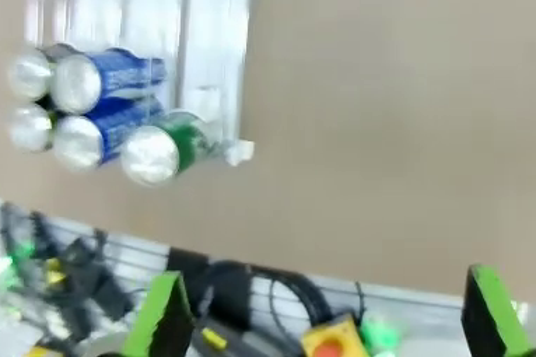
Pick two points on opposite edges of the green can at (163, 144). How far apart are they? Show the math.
True size ≈ 4.7 cm
Endpoints: (153, 122), (178, 174)
Apparent size = √((178 - 153)² + (174 - 122)²) = 58 px
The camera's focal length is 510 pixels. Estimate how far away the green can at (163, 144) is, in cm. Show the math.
Depth = focal length × true size / apparent size = 510 × 4.7 / 58 = 41.3 cm
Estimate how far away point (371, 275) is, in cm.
54.4
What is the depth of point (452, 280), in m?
0.53
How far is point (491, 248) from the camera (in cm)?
52.2
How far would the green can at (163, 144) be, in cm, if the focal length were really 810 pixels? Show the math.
Depth = focal length × true size / apparent size = 810 × 4.7 / 58 = 65.6 cm
